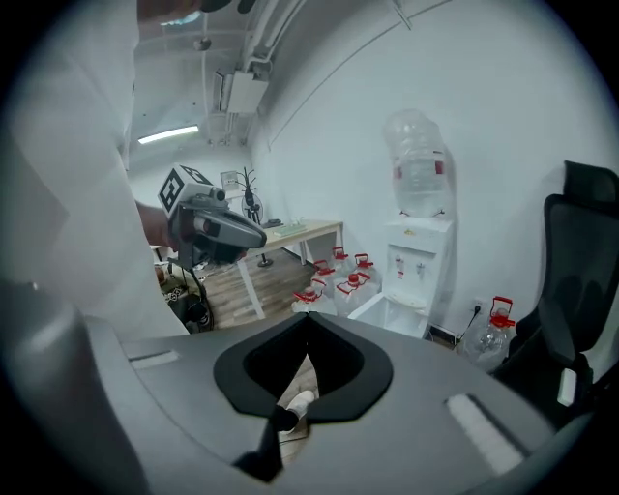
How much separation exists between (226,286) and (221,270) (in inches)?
32.93

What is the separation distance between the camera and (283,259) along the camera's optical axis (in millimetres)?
2820

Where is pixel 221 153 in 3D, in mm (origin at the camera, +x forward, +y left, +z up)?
(3468, 2546, 2604)

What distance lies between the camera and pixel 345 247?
1420mm

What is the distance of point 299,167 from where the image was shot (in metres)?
1.770

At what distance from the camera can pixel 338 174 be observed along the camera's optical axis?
1.238 metres

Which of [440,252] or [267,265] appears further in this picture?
[267,265]

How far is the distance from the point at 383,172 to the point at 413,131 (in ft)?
1.414

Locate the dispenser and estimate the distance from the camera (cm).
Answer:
(418,256), 57.9 cm

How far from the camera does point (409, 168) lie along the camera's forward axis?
0.530m

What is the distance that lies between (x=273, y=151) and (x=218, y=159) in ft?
7.883

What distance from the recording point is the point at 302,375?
74.3 centimetres

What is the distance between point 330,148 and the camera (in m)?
1.222

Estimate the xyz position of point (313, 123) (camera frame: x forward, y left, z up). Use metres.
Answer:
(1.285, -0.052, 1.262)

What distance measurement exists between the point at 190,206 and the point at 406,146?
775mm

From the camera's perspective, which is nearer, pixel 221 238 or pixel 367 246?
pixel 221 238

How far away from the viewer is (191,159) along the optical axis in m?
3.079

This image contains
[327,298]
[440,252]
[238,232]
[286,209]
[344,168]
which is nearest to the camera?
[238,232]
